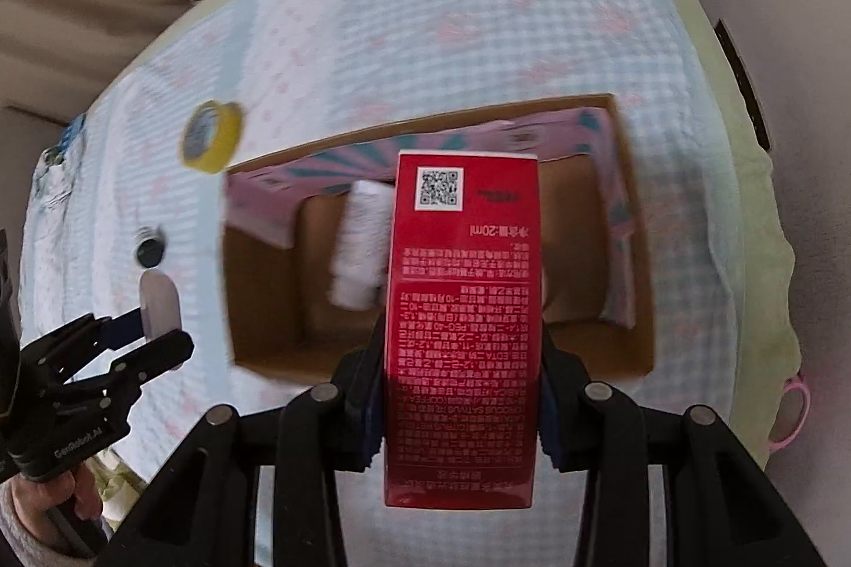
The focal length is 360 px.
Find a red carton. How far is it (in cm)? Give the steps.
Position in the image: (464, 273)
Edge pixels: (386, 328), (540, 333)
Size in the image = √((540 - 386)² + (333 - 328)²) = 154 px
Actual size ≈ 4.1 cm
Depth = focal length · actual size / size in the image = 360 · 4.1 / 154 = 9.6 cm
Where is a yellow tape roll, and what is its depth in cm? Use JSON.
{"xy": [213, 145], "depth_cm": 37.1}
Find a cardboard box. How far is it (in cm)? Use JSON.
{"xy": [285, 326], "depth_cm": 31.1}
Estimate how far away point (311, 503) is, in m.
0.044
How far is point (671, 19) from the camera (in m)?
0.270
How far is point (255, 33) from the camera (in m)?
0.420
